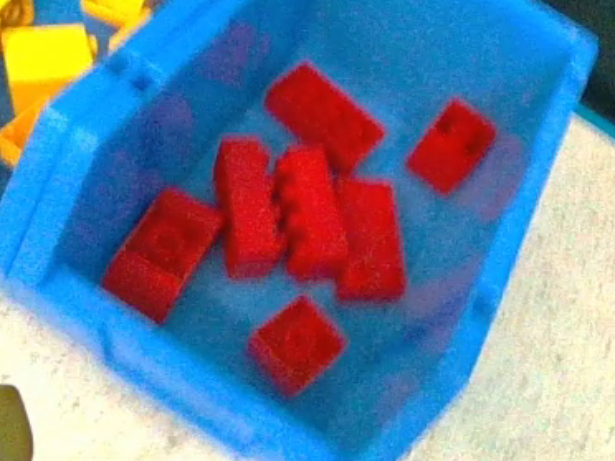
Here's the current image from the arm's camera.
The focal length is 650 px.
Between the point at x=121, y=283 and the point at x=581, y=248, what's closest to the camera?
point at x=121, y=283
Report the depth value at the point at x=253, y=199. Use centimetres.
30.9
How far into the scene is the point at x=86, y=60, counting from the camera in centimetres?
31.5
How far apart, point to point, are the point at x=581, y=248 and the point at x=291, y=298 in centimetres?
19.2
what depth is the point at x=123, y=280 at
Use centimetres.
28.9
How far do you reckon the point at x=123, y=280 is from the point at x=253, y=199 in centimetres?
6.9
Quick one: depth of the point at x=291, y=298 in centimetres?
32.5
